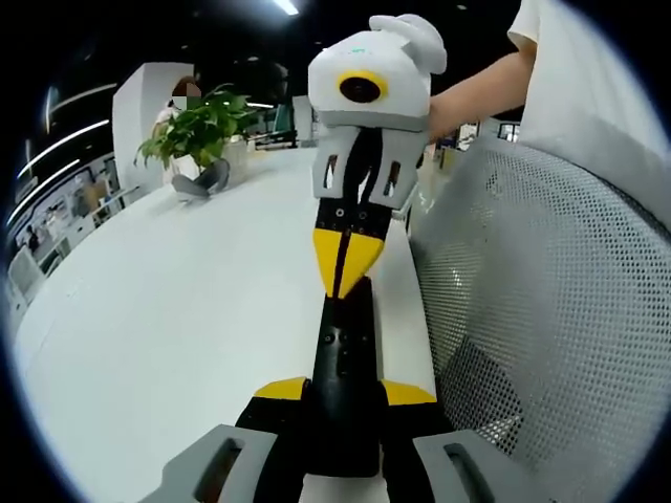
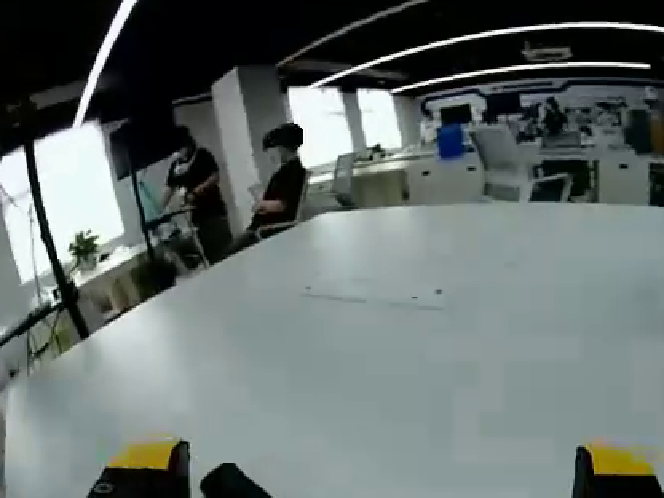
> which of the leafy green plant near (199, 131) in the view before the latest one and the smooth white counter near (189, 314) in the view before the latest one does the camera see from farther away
The leafy green plant.
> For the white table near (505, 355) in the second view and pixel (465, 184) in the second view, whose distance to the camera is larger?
Pixel (465, 184) in the second view is the farther one.
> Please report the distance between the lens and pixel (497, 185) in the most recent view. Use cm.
The depth is 185.2 cm.
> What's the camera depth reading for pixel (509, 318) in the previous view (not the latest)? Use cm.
I'd estimate 11.4 cm.
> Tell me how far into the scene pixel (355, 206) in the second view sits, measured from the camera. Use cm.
It's about 295.7 cm away.
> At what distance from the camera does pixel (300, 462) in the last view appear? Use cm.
It's about 21.7 cm away.
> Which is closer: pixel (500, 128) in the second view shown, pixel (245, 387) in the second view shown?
Pixel (245, 387) in the second view shown is closer to the camera.
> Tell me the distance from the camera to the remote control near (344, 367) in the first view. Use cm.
It's roughly 10.9 cm from the lens.
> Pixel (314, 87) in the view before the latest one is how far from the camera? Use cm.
10.2 cm.
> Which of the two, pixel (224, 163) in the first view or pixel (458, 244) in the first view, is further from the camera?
Pixel (224, 163) in the first view is further.
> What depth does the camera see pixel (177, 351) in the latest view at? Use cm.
Pixel (177, 351) in the latest view sits about 45.1 cm away.
